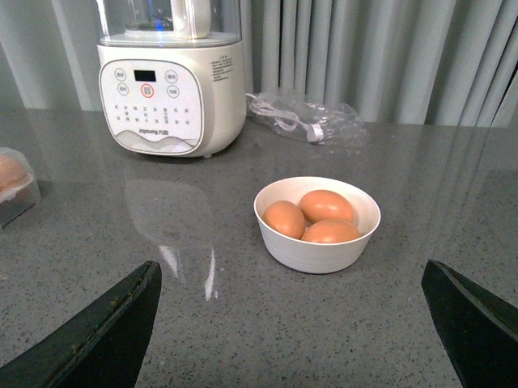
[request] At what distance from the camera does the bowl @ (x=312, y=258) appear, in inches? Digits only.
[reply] 10.8
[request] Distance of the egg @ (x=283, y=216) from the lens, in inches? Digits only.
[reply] 11.9
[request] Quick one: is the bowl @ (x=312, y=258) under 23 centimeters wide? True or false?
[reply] true
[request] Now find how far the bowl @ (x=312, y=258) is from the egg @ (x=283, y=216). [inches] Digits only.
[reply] 2.0
